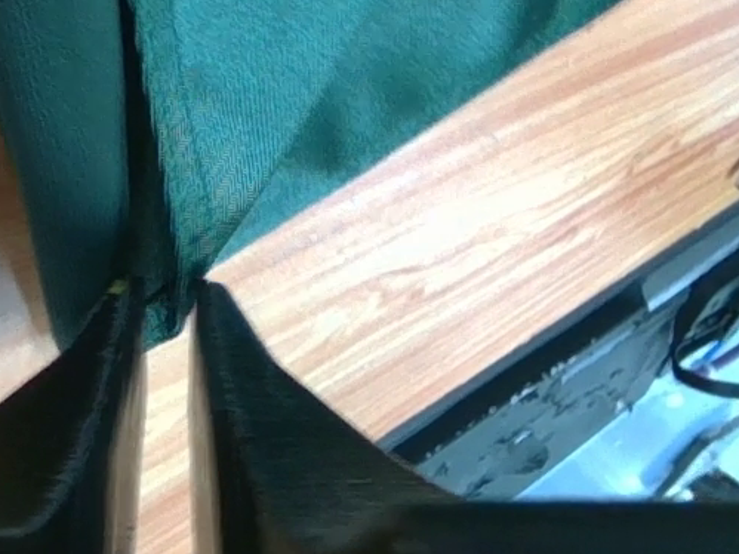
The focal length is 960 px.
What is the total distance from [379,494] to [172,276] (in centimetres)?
7.7

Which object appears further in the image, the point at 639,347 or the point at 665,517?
the point at 639,347

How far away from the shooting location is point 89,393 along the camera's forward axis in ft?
0.31

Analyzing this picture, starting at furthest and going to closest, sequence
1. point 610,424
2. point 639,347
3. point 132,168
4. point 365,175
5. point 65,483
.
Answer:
1. point 610,424
2. point 639,347
3. point 365,175
4. point 132,168
5. point 65,483

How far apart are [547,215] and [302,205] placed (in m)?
0.12

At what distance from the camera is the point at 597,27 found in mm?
221

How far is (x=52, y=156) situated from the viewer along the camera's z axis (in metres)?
0.12

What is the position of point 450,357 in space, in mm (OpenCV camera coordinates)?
(23, 24, 306)

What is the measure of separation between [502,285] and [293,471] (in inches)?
8.62

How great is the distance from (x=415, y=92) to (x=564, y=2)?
0.04 meters

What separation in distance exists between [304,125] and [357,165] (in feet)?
0.07

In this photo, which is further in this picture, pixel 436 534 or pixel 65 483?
pixel 65 483

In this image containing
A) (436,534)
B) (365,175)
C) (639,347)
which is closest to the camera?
(436,534)

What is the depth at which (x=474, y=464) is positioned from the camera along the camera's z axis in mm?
400

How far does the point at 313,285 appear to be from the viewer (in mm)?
206

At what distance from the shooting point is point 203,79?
0.14 metres

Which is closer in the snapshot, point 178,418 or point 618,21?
point 178,418

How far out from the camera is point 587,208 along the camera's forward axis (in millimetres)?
301

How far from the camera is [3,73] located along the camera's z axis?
104 millimetres

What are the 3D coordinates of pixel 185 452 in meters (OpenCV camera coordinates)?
(-0.042, 0.039, 0.217)

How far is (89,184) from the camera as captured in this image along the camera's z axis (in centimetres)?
12.5

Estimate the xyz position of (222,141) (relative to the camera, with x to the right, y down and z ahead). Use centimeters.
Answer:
(-2.3, -2.1, 14.8)

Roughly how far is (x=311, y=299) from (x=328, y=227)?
2.4cm
